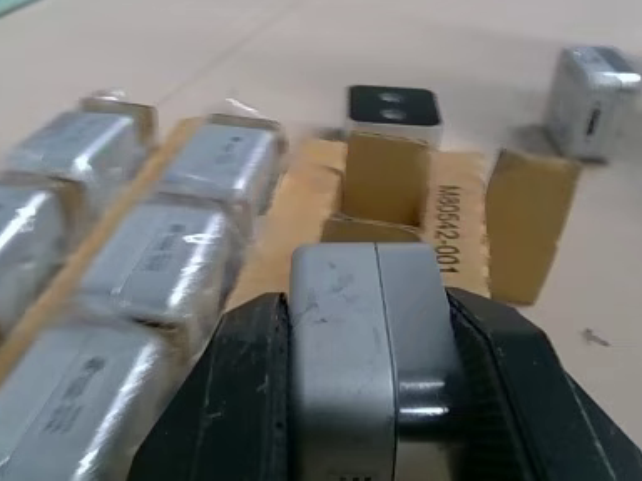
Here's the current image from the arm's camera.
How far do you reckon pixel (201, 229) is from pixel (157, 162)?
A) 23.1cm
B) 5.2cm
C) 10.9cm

B

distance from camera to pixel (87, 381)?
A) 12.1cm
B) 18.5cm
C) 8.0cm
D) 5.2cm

A

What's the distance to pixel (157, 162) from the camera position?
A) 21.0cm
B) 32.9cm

A

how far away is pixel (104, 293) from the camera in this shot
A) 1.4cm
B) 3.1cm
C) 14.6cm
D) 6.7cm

C

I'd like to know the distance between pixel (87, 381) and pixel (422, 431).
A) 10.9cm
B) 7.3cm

B

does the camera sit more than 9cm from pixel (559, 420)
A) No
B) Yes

A

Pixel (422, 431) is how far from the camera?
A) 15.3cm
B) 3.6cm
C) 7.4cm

C

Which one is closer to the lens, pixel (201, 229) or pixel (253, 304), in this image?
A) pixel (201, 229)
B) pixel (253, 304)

B

